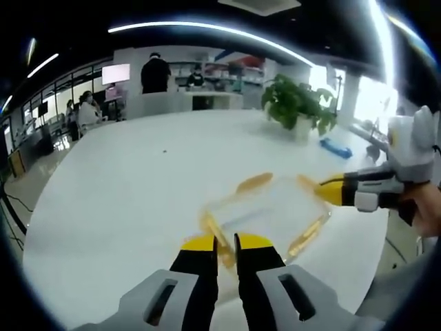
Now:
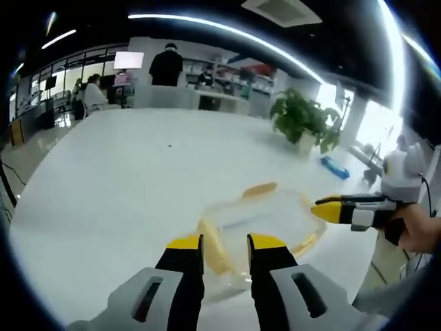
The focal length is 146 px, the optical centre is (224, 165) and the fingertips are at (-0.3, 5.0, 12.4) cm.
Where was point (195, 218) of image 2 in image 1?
[194, 219]
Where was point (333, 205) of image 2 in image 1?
[335, 188]
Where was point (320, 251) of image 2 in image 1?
[327, 239]
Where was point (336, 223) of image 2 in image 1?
[340, 205]
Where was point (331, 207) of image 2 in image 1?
[333, 189]
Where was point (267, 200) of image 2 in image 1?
[266, 190]
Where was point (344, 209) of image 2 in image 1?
[344, 192]
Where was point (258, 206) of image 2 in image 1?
[257, 198]
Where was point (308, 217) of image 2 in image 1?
[311, 203]
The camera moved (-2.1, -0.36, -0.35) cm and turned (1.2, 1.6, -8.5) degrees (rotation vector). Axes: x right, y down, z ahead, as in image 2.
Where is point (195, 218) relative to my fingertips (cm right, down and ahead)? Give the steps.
In image 1: (194, 219)
Lens distortion: small
Corrected for the turn = (194, 219) rotated by (-1.2, -1.6, 8.5) degrees = (181, 217)
Disparity in x = 181 - 195 = -14 px
Pixels from centre = 181 - 224 = -43 px
Depth = (focal length × move right - pixels from centre × move ahead) / disparity = (146 × (-2.1) - (-43) × (-0.35)) / (-14) = (-306.6 - 15.05) / (-14) = -321.65 / (-14) = 23.0 cm
Right of the camera ≈ -4.9 cm
Down from the camera ≈ 9.0 cm
Offset = (right, down, depth) - fingertips = (-4.9, 9.0, 23.0) - (-0.3, 5.0, 12.4) = (-4.6, 4.0, 10.6) cm
Would the fingertips close on that exact spot? no
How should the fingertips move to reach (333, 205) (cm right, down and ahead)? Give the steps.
In image 1: (335, 188)
Lens distortion: too large to triangulate
Depth by eye ≈ 14.7 cm
Right of the camera ≈ 14.4 cm
Down from the camera ≈ 5.3 cm
Offset = (right, down, depth) - fingertips = (14.4, 5.3, 14.7) - (-0.3, 5.0, 12.4) = (14.7, 0.3, 2.3) cm
Would the fingertips close on that exact spot? no
